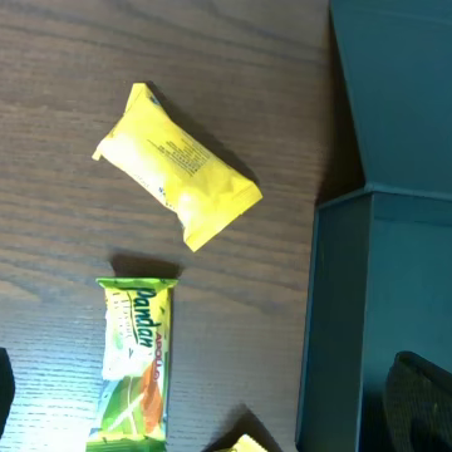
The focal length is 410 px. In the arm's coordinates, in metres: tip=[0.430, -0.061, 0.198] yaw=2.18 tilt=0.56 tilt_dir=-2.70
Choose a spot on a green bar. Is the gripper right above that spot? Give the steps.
Green bar: at (136, 364)
Where the gripper would land: (166, 302)
Gap right in the picture ≈ -0.021 m
Gap up in the picture ≈ -0.042 m
Picture right, in the arm's axes = (cos(yaw), sin(yaw)) = (cos(2.18), sin(2.18)) = (-0.572, 0.820)
Picture up, in the arm's axes = (-sin(yaw), cos(yaw)) = (-0.820, -0.572)
Move = gap right × picture right + gap up × picture up = -0.021 × (-0.572, 0.820) + (-0.042) × (-0.820, -0.572) = (0.046, 0.007) m
New position = tip + move = (0.430, -0.061) + (0.046, 0.007) = (0.476, -0.054) m
Length of the move = √(0.046² + 0.007²) = 0.047 m
Lined up (within 0.02 m)? 0.047 ≥ 0.02, so no
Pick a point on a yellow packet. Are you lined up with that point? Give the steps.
Yellow packet: at (177, 166)
Where the gripper would land: (166, 302)
Gap right in the picture ≈ 0.005 m
Gap up in the picture ≈ 0.091 m
Picture right, in the arm's axes = (cos(yaw), sin(yaw)) = (cos(2.18), sin(2.18)) = (-0.572, 0.820)
Picture up, in the arm's axes = (-sin(yaw), cos(yaw)) = (-0.820, -0.572)
Move = gap right × picture right + gap up × picture up = 0.005 × (-0.572, 0.820) + 0.091 × (-0.820, -0.572) = (-0.077, -0.048) m
New position = tip + move = (0.430, -0.061) + (-0.077, -0.048) = (0.353, -0.109) m
Length of the move = √((-0.077)² + (-0.048)²) = 0.091 m
Lined up (within 0.02 m)? 0.091 ≥ 0.02, so no
